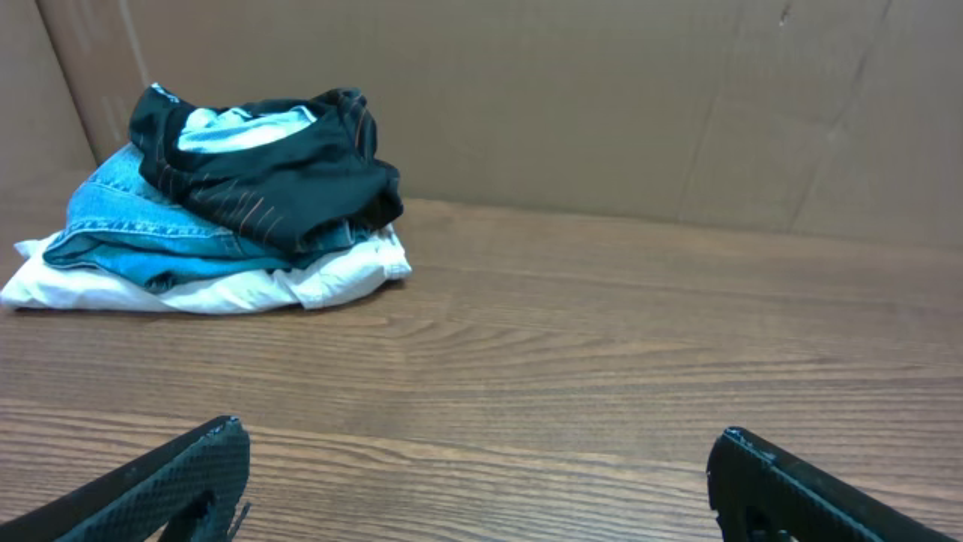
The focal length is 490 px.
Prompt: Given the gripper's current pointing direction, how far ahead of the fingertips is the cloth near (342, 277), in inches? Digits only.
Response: 11.0

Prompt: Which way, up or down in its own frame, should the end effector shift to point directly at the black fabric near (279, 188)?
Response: down

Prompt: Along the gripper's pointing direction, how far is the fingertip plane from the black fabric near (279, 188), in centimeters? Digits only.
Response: 30.1

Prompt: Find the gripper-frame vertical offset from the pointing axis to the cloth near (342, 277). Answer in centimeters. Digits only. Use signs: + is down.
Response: 10.5

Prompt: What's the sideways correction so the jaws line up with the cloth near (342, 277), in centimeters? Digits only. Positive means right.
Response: -11.3

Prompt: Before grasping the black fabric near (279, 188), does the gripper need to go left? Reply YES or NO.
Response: YES.

